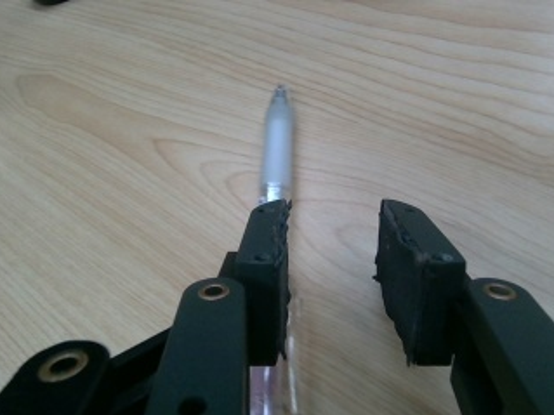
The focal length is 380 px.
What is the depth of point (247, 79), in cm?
17.8
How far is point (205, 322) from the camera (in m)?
0.061
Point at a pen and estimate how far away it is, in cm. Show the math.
Position in the image: (278, 146)
Opposite edges: (264, 143), (291, 144)
Size in the image = √((291 − 264)² + (144 − 143)²) = 27 px
True size ≈ 1.1 cm
Depth = focal length × true size / size in the image = 380 × 1.1 / 27 = 15.5 cm
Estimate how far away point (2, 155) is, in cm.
19.3
